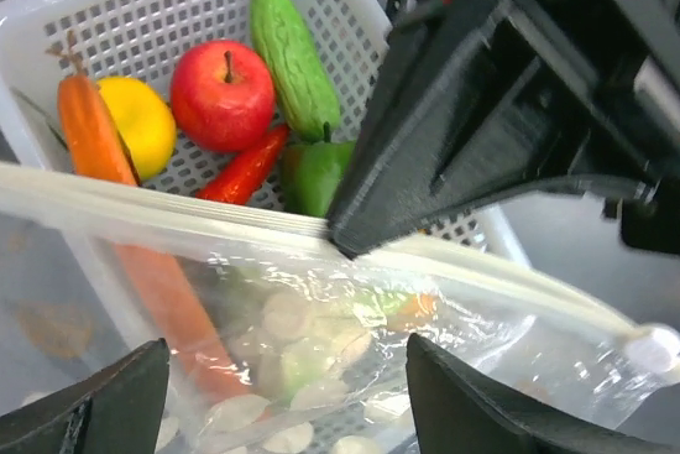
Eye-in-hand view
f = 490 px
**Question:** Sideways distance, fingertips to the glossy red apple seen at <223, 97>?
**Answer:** Approximately 1.8 inches left.

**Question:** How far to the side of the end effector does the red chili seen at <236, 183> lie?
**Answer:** Estimate: 1.6 inches left.

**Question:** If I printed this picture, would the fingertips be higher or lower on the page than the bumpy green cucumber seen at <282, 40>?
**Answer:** In the picture, the fingertips appear lower than the bumpy green cucumber seen at <282, 40>.

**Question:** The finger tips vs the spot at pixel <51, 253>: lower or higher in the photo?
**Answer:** In the photo, the finger tips appear lower than the spot at pixel <51, 253>.

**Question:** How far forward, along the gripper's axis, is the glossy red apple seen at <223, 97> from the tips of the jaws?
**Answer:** Close to 9.5 inches.

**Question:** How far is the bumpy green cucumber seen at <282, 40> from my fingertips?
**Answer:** 11.6 inches from the fingertips.

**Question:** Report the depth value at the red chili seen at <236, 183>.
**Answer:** About 14.8 inches from the camera.

